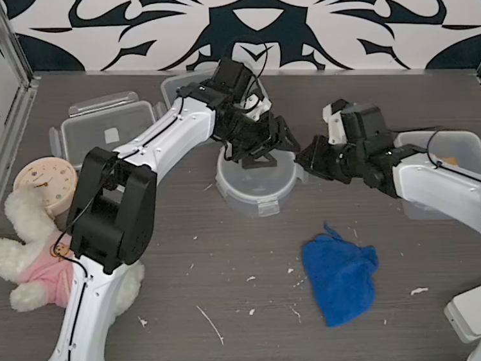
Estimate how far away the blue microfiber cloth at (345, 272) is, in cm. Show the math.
Actual size ≈ 16.3 cm
Opposite edges: (331, 229), (359, 315)
Size in pixels = √((359 - 331)² + (315 - 229)²) = 90 px
Focal length ≈ 490 px
Distance from the camera = focal length × actual size / size in pixels = 490 × 16.3 / 90 = 88.7 cm
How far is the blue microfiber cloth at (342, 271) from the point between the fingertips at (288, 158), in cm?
22.7
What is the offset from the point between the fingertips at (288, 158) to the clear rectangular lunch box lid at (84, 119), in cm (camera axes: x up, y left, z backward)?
7.7, 45.4, -18.9
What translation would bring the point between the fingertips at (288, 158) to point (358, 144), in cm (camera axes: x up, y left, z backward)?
3.5, -8.8, 18.4
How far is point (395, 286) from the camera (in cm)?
87.7
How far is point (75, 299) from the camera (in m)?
0.614
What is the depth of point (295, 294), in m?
0.883
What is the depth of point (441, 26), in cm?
116.6
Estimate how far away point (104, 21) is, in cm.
114.7
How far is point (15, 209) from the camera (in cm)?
89.2
